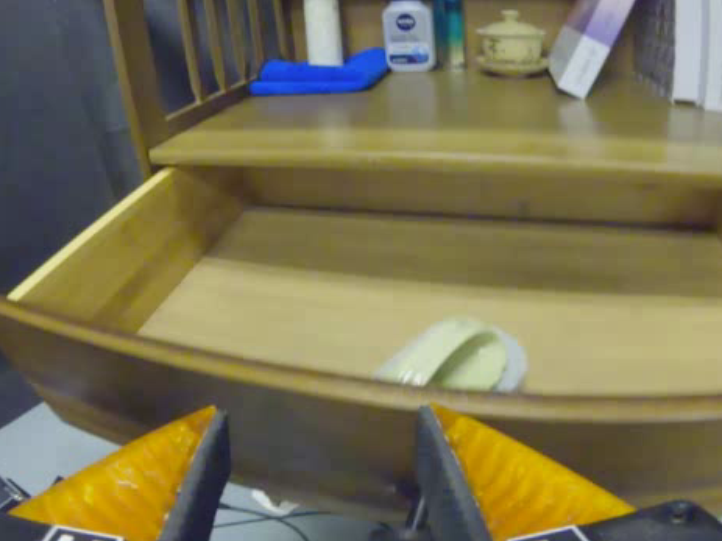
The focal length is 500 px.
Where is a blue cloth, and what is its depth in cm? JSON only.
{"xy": [287, 78], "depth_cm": 53.6}
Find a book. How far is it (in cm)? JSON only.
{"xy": [599, 11], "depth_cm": 38.0}
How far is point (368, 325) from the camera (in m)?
0.349
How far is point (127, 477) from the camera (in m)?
0.096
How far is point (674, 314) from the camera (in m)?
0.306
